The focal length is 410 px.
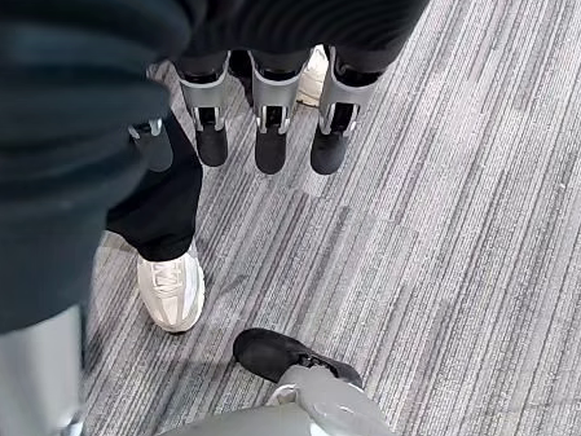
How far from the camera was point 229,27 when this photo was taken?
84 millimetres

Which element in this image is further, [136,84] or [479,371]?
[479,371]

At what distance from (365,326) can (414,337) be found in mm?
71

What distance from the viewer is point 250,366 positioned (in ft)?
1.880

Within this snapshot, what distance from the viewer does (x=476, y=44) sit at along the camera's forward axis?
29.15 inches

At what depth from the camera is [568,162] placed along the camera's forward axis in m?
0.677

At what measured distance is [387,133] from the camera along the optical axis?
70.4 cm

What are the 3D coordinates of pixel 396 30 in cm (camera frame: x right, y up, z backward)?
(2.2, 3.9, -9.3)

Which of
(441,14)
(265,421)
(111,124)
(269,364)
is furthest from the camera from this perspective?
(441,14)

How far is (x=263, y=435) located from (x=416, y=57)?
696mm

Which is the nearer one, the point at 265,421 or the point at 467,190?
the point at 265,421

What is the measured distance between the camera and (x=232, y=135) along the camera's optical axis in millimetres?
724

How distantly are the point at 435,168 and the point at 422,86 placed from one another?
0.148 m

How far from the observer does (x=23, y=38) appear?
4.4 cm

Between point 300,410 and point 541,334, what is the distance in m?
0.499

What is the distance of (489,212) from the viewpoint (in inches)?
26.00

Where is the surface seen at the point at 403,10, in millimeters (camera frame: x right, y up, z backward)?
(22, 41, -87)

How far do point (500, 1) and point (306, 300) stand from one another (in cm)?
60.4

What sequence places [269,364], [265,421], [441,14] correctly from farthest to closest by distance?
[441,14] > [269,364] > [265,421]

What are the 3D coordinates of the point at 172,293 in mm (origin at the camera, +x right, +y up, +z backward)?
(-171, -109, -570)

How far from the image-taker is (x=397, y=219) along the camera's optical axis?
0.662m

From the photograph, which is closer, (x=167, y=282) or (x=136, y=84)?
(x=136, y=84)

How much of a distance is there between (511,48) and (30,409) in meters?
0.840
